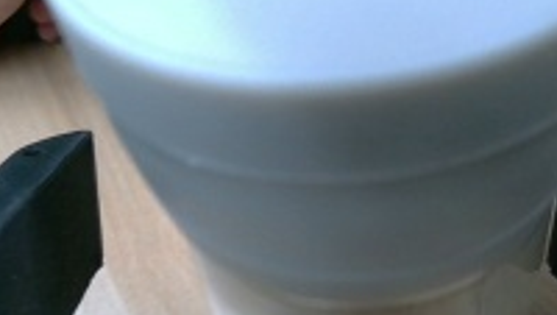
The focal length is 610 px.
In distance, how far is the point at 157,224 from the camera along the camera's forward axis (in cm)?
20.2

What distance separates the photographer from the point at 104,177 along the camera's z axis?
216 mm

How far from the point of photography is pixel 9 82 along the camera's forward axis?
0.814ft

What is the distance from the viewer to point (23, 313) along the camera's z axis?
0.076 meters

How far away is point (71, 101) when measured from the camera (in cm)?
23.8

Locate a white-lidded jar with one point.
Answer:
(366, 110)
